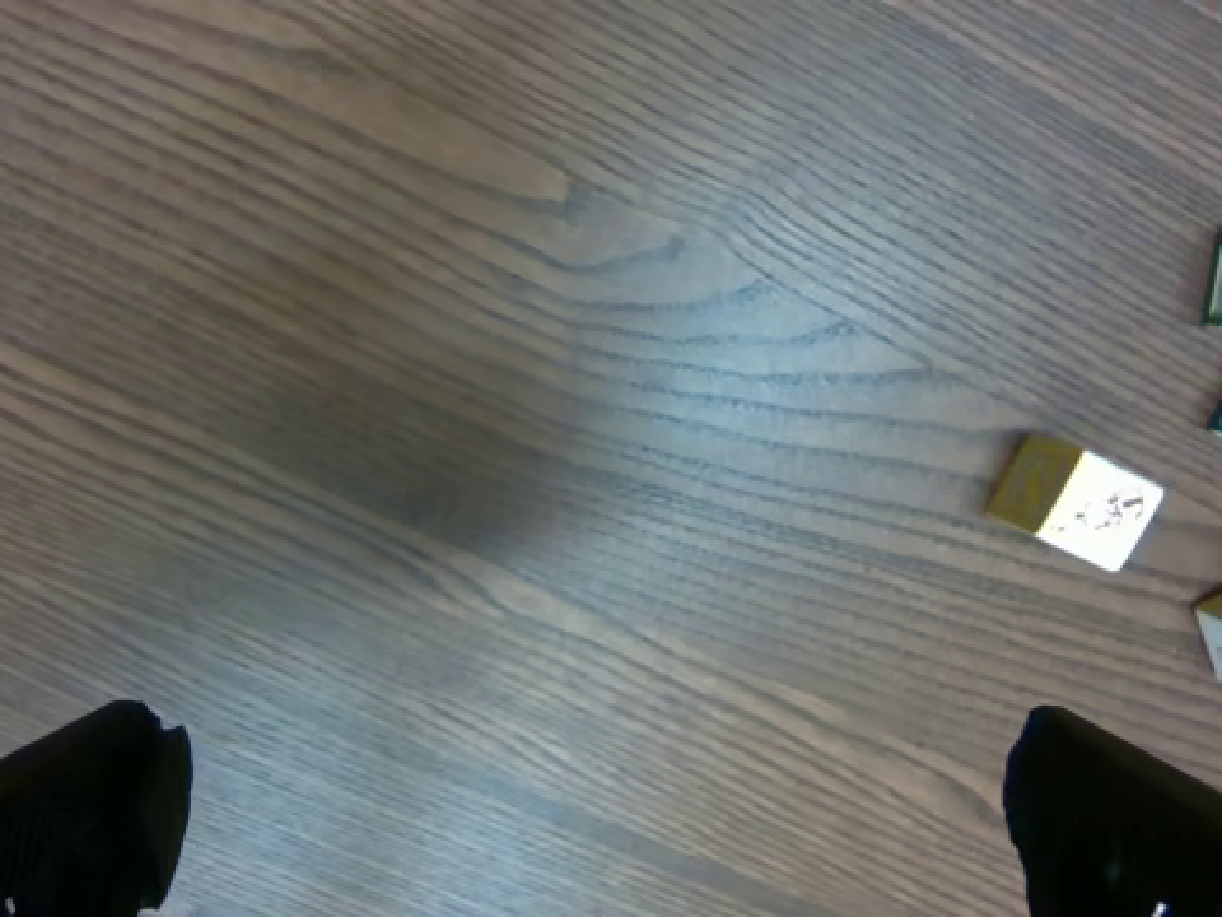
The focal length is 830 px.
Is the animal cube at [1070, 497] too wide for fingers limited to a 4 cm opening?
no

Camera stays still; the animal cube at [1070, 497] moves. Right or left to be horizontally centred?
left

